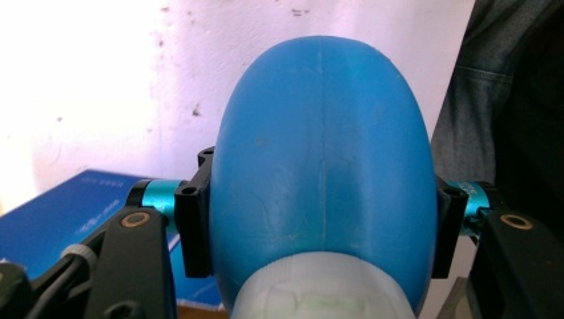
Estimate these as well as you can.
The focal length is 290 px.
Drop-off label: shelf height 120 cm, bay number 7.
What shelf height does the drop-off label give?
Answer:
120 cm
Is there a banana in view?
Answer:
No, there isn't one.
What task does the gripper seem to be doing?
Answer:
It seems to be holding a smooth, rounded object between its jaws.
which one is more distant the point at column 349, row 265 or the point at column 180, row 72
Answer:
The point at column 180, row 72.
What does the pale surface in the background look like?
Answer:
White with small dark marks
